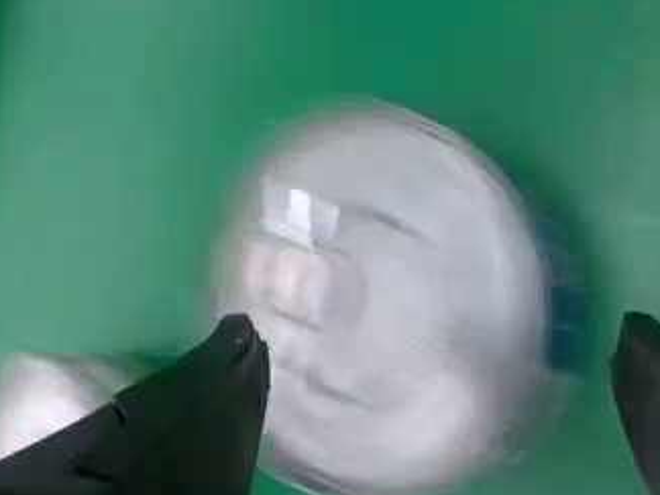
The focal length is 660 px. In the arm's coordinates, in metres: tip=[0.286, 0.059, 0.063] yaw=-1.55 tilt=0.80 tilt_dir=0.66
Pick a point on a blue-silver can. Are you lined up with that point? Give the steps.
Blue-silver can: at (383, 331)
Where the gripper would land if lowered straight down: (510, 363)
Offset right in the picture: about -0.028 m
Offset up in the picture: about 0.008 m
Picture right, in the arm's axes = (cos(yaw), sin(yaw)) = (cos(-1.55), sin(-1.55)) = (0.021, -1.000)
Picture up, in the arm's axes = (-sin(yaw), cos(yaw)) = (1.000, 0.021)
Move = offset right * picture right + offset up * picture up = -0.028 * (0.021, -1.000) + 0.008 * (1.000, 0.021) = (0.007, 0.028) m
Target = tip + move = (0.286, 0.059) + (0.007, 0.028) = (0.293, 0.087) m
Distance to move = sqrt(0.007^2 + 0.028^2) = 0.029 m
Lined up (within 0.02 m)? 0.029 >= 0.02, so no
